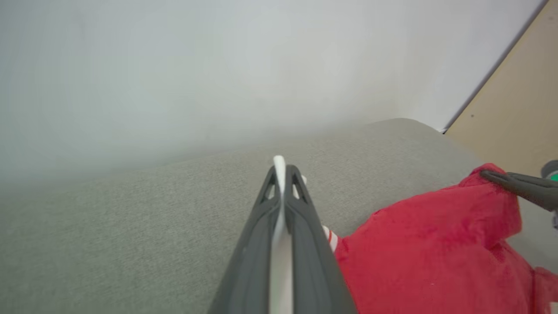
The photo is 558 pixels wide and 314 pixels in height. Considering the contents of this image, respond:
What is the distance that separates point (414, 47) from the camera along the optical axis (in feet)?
1.886

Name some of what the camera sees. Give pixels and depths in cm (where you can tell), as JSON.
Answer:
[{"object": "tan floor", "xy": [519, 108]}, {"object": "pale wall", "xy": [217, 66], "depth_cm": 36.4}]

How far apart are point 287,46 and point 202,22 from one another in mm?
163

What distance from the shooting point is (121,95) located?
0.316m

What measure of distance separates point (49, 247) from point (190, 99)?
270 millimetres

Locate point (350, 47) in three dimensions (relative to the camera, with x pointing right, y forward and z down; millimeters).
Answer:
(171, 487, -238)

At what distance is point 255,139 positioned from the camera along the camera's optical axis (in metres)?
0.512

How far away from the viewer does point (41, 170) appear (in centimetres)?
31.5

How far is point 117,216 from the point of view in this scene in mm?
205

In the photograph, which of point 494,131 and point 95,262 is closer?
point 95,262

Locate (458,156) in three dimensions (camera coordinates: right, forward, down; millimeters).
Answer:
(429, 489, 14)

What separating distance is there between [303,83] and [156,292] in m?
0.442

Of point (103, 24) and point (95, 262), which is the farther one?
point (103, 24)

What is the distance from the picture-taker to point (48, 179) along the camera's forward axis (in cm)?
32.8

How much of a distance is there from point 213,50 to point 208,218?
0.266 m

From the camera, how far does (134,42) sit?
28.6 centimetres

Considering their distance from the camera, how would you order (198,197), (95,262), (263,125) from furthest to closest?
(263,125) > (198,197) > (95,262)

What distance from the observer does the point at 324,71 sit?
0.492m
